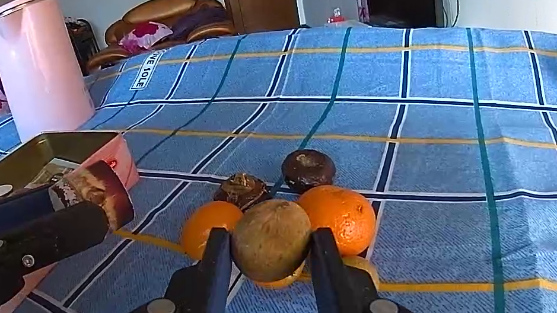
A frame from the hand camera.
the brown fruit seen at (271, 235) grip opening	24 millimetres.
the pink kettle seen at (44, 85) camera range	453 millimetres.
